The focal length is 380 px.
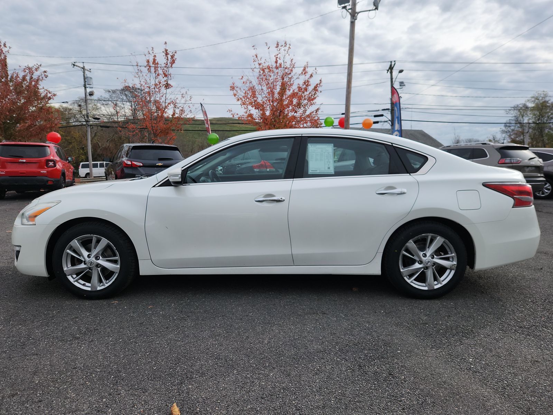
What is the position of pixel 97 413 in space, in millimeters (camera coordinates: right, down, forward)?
(-921, 1058, 1951)

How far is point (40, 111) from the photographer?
955 inches

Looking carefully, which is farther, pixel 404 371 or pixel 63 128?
pixel 63 128

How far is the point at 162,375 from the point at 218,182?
1734 mm

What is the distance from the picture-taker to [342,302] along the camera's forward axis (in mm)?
3447

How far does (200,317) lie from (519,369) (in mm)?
2261

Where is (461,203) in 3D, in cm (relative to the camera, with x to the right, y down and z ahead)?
(163, -3, 335)

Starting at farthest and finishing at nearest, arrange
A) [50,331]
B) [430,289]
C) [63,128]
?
[63,128], [430,289], [50,331]

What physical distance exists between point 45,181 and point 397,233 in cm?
1087

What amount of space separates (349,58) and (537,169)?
31.3 feet

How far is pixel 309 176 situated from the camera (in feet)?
11.4

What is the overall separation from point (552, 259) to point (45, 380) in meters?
5.60

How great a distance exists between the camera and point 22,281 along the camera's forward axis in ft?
13.3

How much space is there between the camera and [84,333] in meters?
2.83

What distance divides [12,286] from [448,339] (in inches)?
163

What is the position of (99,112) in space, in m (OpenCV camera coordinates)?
(-23.83, -12.84, 51.16)

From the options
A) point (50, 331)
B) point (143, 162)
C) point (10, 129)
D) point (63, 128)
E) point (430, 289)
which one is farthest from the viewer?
point (63, 128)

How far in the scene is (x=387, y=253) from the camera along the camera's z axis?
3.42 m

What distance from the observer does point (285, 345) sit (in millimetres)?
2645

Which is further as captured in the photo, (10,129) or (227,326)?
(10,129)

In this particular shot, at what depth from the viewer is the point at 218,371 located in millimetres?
2326

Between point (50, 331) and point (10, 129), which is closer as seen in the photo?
point (50, 331)

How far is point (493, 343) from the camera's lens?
8.77ft
